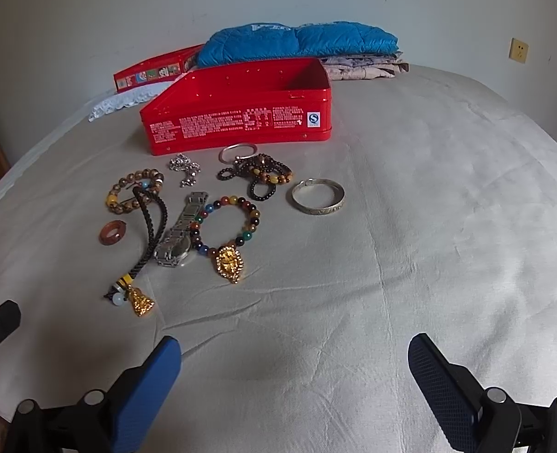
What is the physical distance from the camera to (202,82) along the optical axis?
50.1cm

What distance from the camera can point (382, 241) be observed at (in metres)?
0.217

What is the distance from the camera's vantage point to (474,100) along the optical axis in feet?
1.662

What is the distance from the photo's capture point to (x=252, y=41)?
572mm

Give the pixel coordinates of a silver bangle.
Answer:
(319, 196)

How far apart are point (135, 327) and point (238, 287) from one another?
84mm

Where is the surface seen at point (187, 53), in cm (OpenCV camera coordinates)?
(-25.6, -48.3, 65.2)

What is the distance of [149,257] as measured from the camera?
0.225m

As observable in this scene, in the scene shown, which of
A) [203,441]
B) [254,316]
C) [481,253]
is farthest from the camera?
[481,253]

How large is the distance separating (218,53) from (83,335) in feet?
2.112

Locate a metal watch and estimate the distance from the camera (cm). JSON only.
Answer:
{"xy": [179, 237], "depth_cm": 23.1}

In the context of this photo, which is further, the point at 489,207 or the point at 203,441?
the point at 489,207

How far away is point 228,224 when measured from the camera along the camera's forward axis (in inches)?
9.67

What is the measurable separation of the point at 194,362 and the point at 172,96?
42.2 centimetres

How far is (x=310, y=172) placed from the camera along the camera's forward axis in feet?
0.964

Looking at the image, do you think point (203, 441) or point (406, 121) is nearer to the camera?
point (203, 441)

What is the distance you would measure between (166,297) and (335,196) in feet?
0.565

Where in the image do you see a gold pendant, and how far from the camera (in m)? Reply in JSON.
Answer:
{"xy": [230, 263], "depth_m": 0.209}

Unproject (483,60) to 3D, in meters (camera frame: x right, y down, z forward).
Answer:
(0.716, -0.633, 0.693)

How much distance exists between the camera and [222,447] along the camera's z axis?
11.9 centimetres

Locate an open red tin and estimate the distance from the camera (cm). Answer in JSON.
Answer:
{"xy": [244, 119], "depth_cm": 33.0}

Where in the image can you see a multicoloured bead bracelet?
(230, 218)

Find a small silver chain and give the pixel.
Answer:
(185, 168)
